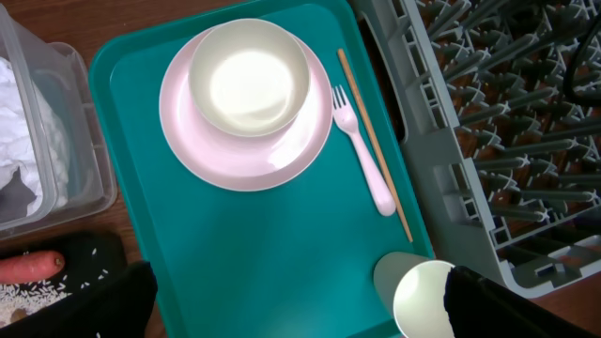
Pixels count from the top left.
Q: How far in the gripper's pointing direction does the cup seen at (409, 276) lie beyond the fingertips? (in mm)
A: Around 132 millimetres to go.
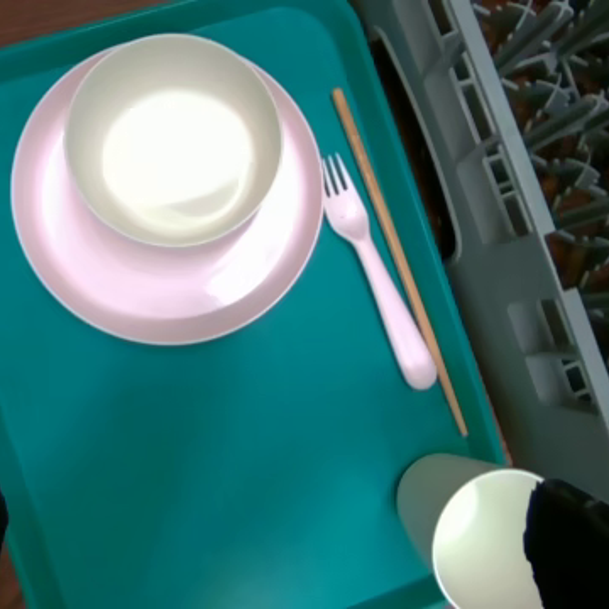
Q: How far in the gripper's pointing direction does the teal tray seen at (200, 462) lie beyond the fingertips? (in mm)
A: Around 194 millimetres to go.
